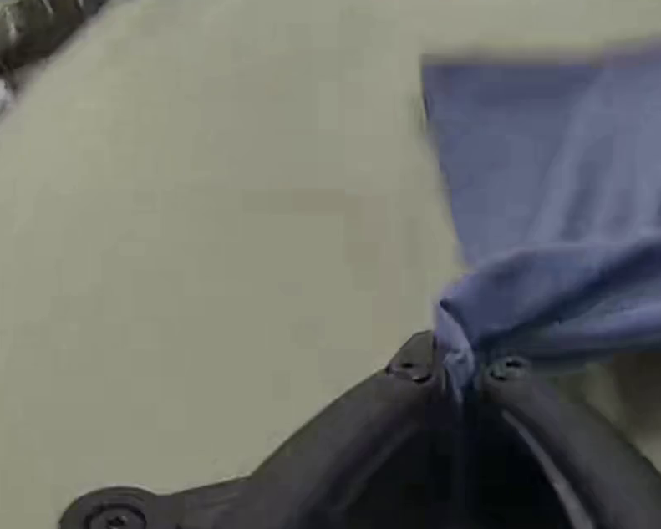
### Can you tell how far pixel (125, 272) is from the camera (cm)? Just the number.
37

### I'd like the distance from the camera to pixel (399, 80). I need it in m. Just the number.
0.42

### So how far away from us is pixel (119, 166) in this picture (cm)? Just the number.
48

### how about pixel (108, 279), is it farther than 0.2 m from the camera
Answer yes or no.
Yes

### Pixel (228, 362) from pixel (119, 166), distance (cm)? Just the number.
30

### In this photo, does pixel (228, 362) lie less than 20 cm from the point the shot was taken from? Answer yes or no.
No

